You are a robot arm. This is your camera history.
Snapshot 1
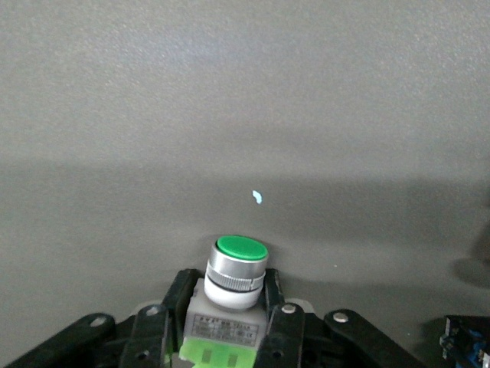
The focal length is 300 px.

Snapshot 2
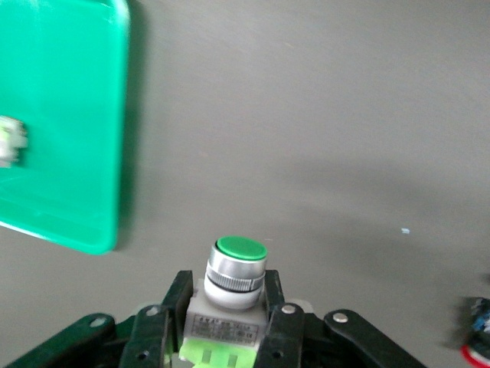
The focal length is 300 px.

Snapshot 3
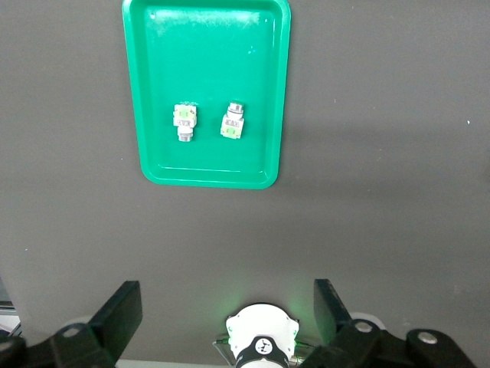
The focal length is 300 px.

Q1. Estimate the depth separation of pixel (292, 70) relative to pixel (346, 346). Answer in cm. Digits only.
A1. 42.1

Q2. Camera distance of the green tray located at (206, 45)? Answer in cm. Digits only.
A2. 50.3

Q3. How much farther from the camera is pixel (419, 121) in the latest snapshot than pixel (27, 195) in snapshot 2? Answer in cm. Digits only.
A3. 11.0

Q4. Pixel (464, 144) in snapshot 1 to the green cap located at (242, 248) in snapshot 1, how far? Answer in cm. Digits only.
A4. 11.5

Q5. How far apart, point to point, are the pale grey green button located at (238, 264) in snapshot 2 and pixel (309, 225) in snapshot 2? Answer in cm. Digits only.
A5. 23.9

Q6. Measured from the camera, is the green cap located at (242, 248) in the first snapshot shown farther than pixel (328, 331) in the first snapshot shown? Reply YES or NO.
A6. YES

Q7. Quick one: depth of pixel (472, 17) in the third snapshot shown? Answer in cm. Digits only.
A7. 46.9

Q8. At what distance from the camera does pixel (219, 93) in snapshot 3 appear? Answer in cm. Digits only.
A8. 53.7

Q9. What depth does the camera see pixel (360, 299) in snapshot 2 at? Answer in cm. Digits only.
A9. 37.2

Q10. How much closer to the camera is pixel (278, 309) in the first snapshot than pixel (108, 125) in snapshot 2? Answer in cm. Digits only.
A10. 25.0

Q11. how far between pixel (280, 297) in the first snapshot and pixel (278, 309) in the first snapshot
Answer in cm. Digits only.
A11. 1.3

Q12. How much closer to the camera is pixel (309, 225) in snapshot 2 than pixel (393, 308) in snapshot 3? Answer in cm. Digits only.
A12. 38.5

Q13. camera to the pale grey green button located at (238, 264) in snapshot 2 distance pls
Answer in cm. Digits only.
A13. 13.0

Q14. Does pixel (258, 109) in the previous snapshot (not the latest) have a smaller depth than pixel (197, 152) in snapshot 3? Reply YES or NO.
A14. YES

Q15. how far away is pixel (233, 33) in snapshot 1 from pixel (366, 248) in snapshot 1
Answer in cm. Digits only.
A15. 12.3

